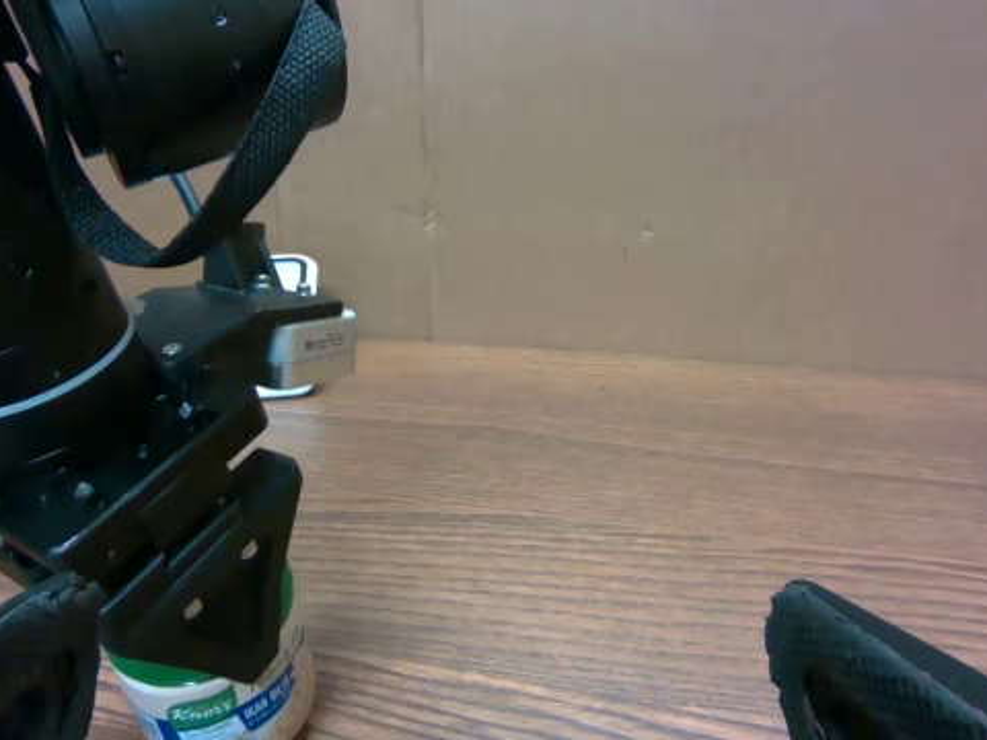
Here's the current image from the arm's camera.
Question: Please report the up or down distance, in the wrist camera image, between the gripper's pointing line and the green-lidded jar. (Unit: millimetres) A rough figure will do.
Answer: 123 mm down

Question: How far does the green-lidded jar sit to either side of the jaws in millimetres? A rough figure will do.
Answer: 86 mm left

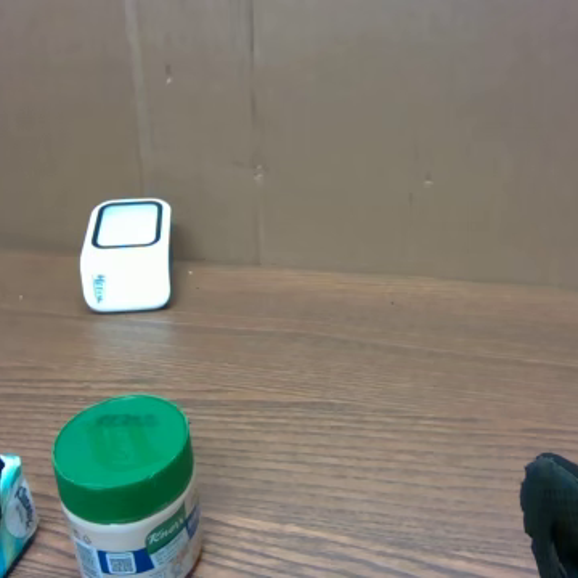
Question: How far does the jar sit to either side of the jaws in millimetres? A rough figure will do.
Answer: 72 mm left

